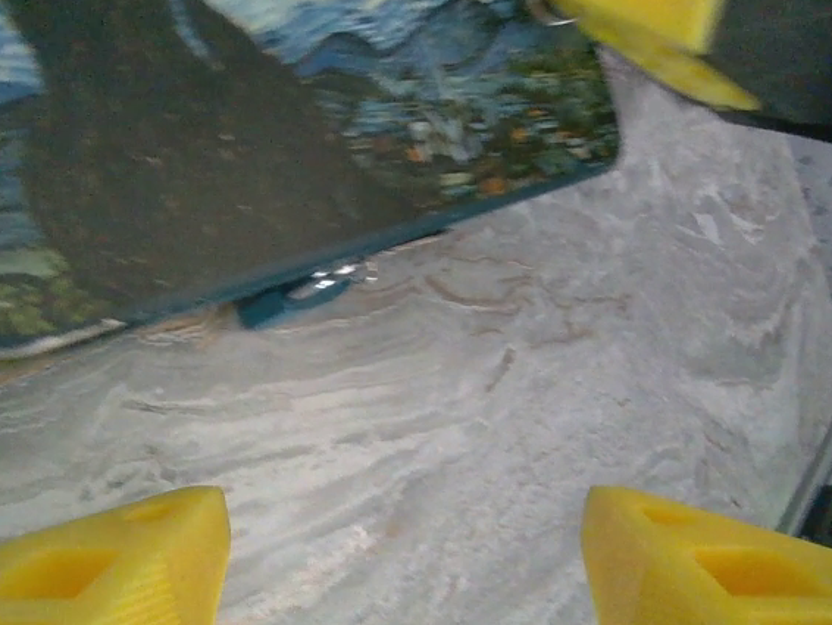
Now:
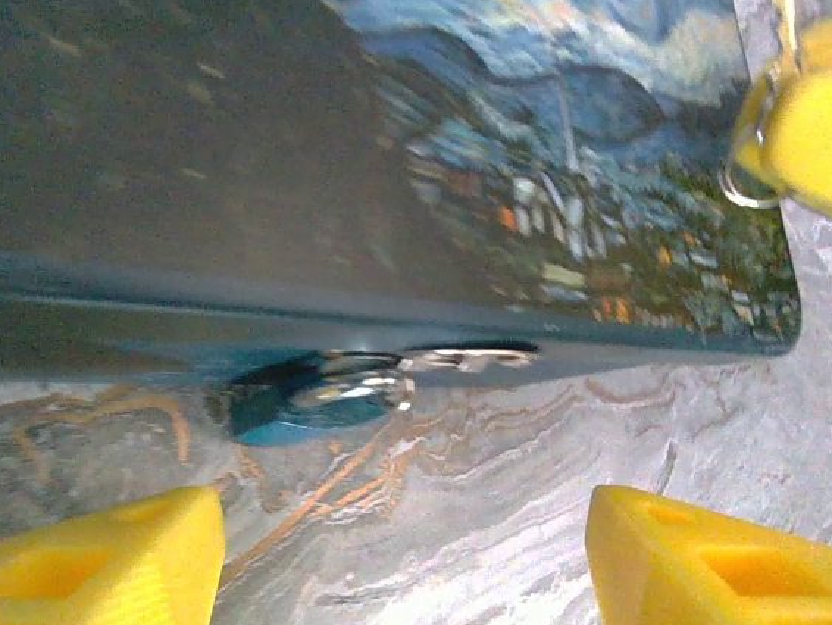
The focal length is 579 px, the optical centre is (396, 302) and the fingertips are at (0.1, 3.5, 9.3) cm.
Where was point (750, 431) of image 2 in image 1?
[594, 355]
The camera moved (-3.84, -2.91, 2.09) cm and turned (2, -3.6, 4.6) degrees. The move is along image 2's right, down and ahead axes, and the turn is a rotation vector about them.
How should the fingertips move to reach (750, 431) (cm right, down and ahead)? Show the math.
In image 1: (594, 355)
Lens distortion: small
With the camera's turn undone = (594, 355) rotated by (-2, 3.6, -4.6) degrees = (641, 359)
Disparity in x = 641 − 750 = -109 px
Pixels from centre = 641 − 396 = 245 px
Depth = (focal length × move right − pixels from centre × move ahead) ÷ disparity = (579 × (-3.84) − 245 × 2.09) ÷ (-109) = (-2223.36 − 512.05) ÷ (-109) = -2735.41 ÷ (-109) = 25.1 cm
Right of the camera ≈ 15.6 cm
Down from the camera ≈ 5.7 cm
From the fingertips = (right, down, depth) − fingertips = (15.6, 5.7, 25.1) − (0.1, 3.5, 9.3) = (15.5, 2.2, 15.8) cm
Between the fingers? no
